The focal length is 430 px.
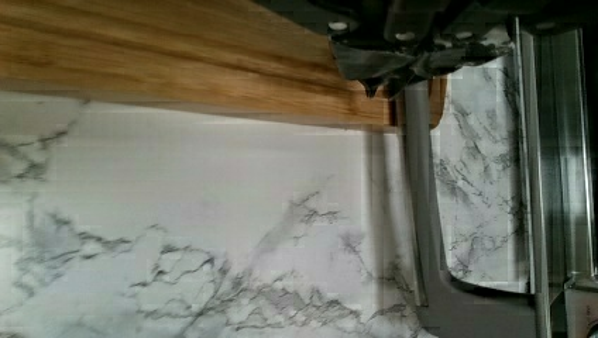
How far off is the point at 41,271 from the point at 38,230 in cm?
1.3

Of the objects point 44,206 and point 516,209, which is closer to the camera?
point 44,206

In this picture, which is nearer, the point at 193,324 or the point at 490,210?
the point at 193,324

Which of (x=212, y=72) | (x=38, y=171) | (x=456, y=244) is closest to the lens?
(x=38, y=171)

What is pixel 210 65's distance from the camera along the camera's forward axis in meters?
0.163

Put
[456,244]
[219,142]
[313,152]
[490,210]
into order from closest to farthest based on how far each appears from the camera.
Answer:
1. [219,142]
2. [313,152]
3. [456,244]
4. [490,210]

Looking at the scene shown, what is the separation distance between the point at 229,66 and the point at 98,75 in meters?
0.048

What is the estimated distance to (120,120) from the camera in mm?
158

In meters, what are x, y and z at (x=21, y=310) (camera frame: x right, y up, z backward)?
(-0.088, -0.046, -0.136)

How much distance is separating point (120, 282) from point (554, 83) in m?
0.334

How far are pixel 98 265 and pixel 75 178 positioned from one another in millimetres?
31

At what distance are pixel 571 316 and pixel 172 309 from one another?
30.2 centimetres

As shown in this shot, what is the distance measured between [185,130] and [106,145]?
0.031 metres

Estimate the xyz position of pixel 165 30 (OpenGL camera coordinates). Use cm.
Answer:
(-4.9, 4.7, -15.2)

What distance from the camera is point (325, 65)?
0.202 meters

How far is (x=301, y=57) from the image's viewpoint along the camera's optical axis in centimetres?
19.2

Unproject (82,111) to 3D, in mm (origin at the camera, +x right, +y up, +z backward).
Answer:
(-76, 18, -150)

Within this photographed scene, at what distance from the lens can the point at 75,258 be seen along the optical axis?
0.480 feet

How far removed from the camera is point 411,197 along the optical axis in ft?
0.710

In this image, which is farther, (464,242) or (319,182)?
(464,242)

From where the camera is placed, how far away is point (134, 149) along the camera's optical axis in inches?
6.33

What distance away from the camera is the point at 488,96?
34.2cm

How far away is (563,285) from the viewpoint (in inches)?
13.04
